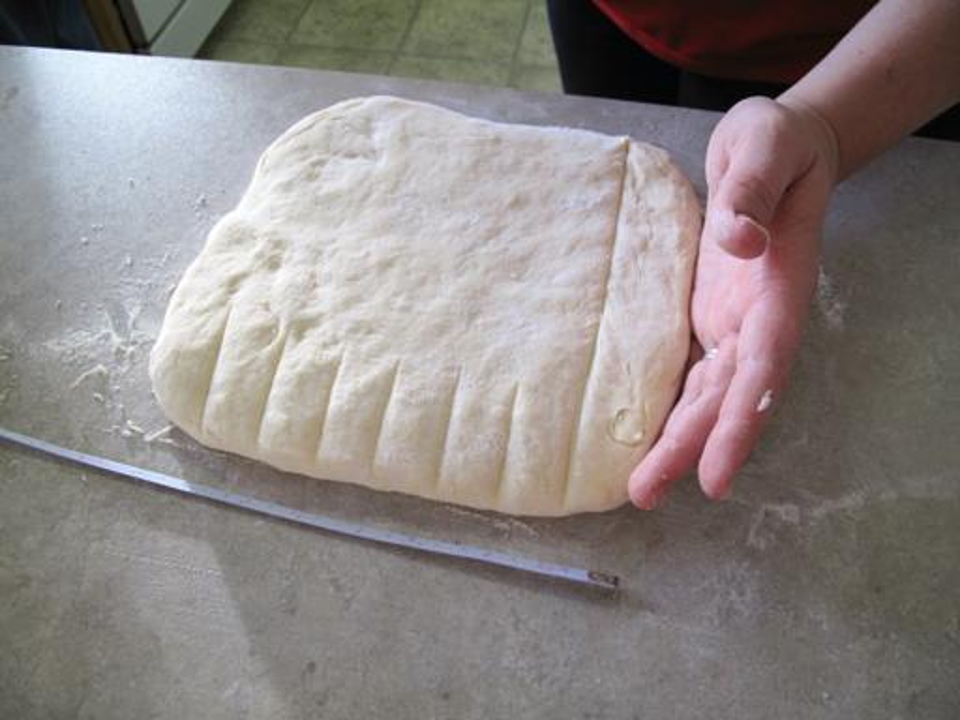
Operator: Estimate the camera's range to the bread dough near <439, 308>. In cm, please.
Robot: 52.2 centimetres.
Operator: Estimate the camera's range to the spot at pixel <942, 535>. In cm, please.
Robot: 49.6 centimetres.
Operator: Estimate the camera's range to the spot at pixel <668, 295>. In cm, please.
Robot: 52.3 centimetres.
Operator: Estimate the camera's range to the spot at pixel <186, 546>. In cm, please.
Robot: 51.6 centimetres.
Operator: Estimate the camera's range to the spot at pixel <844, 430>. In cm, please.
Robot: 52.3 centimetres.
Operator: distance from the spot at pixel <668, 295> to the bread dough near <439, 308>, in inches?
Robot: I get 3.9 inches.
